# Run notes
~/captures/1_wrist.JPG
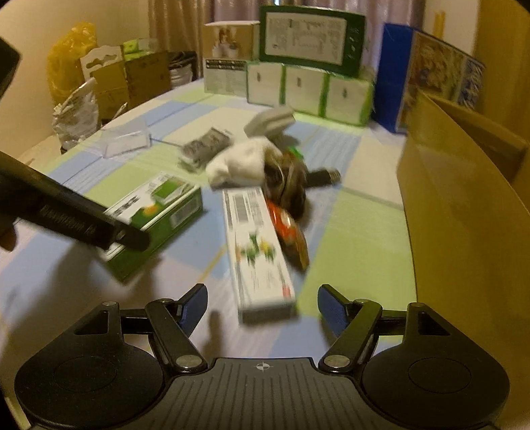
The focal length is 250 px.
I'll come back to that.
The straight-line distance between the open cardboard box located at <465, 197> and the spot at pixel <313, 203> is 16 cm.
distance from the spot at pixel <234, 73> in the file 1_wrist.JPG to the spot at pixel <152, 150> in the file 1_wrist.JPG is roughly 29 cm
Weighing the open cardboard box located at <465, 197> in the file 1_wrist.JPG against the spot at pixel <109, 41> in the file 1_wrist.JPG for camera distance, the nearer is the open cardboard box located at <465, 197> in the file 1_wrist.JPG.
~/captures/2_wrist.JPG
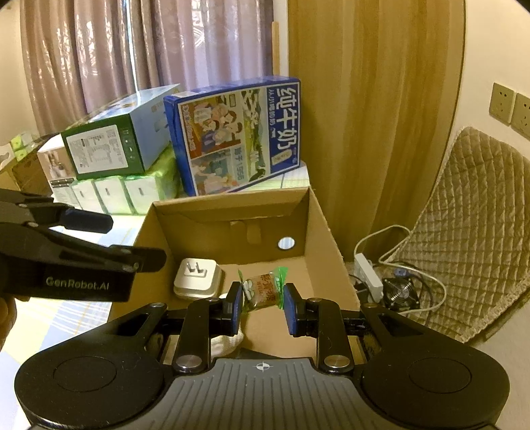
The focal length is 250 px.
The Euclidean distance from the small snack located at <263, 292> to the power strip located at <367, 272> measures 61 cm.
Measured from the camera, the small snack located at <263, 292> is 14 cm away.
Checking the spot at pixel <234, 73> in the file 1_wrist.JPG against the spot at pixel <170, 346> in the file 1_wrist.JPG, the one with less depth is the spot at pixel <170, 346> in the file 1_wrist.JPG.
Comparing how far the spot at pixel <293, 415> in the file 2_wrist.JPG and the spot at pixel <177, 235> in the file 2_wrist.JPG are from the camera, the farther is the spot at pixel <177, 235> in the file 2_wrist.JPG.
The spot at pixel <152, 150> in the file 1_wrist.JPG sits 36 cm from the camera.
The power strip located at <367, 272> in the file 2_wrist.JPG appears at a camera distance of 66 cm.
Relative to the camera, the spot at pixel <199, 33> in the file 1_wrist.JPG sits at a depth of 129 cm.
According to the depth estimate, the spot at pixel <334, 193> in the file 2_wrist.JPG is 73 cm from the camera.
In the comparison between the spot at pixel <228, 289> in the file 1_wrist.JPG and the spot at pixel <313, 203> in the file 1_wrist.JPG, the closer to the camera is the spot at pixel <228, 289> in the file 1_wrist.JPG.
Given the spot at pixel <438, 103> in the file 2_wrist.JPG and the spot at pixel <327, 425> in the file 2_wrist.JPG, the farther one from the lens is the spot at pixel <438, 103> in the file 2_wrist.JPG.
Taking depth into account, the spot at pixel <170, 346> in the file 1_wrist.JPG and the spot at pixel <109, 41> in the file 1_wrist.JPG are 206 cm apart.
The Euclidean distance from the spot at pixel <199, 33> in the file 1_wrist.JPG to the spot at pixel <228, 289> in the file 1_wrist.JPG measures 172 cm.
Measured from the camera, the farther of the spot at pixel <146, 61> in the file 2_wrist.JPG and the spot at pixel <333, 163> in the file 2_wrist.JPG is the spot at pixel <146, 61> in the file 2_wrist.JPG.
